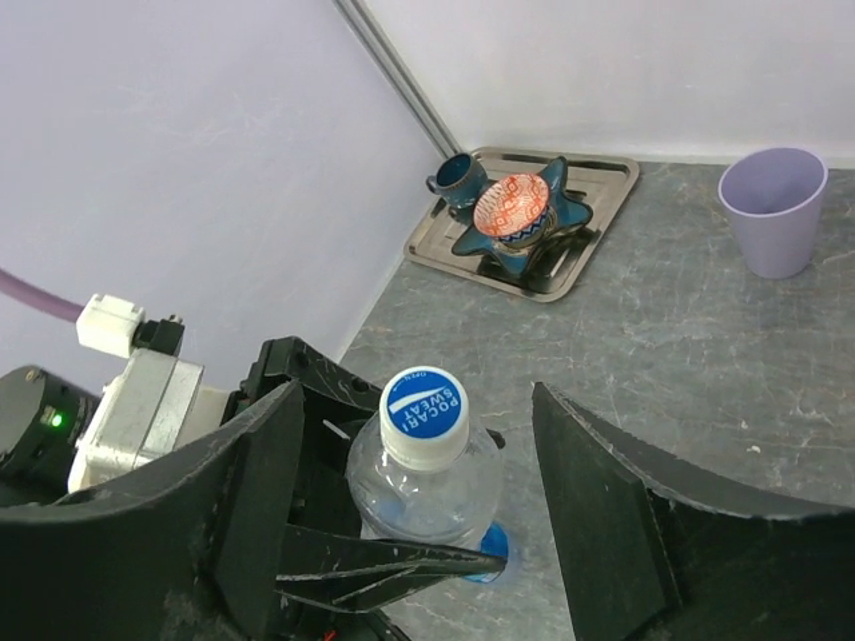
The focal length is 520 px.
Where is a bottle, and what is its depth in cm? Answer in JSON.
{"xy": [422, 464], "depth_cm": 17.8}
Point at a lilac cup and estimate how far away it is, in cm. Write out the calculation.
Position in the image: (772, 190)
Edge pixels: (773, 148), (773, 278)
Span in pixels = 278 − 148 = 130 px
Actual span ≈ 13.9 cm
Depth = focal length × actual span / span in pixels = 520 × 13.9 / 130 = 55.6 cm
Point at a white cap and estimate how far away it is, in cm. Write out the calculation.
Position in the image: (422, 401)
Edge pixels: (424, 366), (424, 470)
Span in pixels = 470 − 366 = 104 px
Actual span ≈ 3.6 cm
Depth = focal length × actual span / span in pixels = 520 × 3.6 / 104 = 18.0 cm
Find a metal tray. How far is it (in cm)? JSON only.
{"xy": [601, 180], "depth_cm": 77.9}
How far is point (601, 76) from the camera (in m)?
0.706
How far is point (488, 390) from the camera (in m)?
0.702
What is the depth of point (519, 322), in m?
0.732
